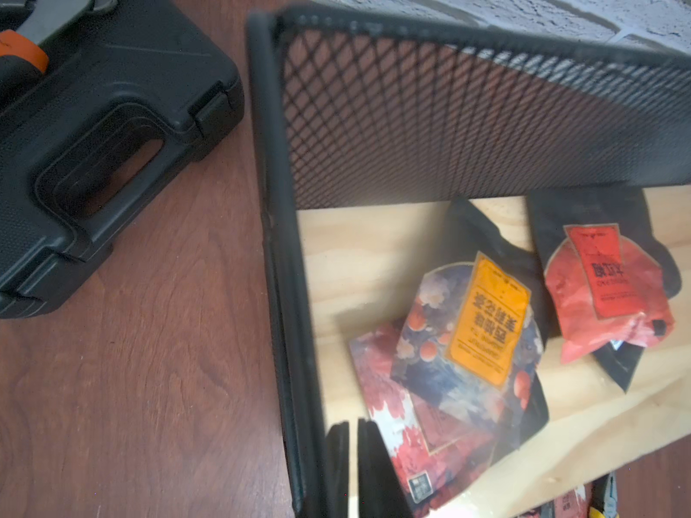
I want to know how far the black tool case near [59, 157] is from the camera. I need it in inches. approx. 8 inches
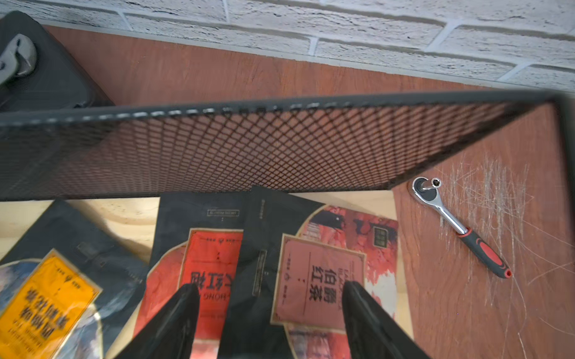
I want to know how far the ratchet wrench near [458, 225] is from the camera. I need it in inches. approx. 12 inches
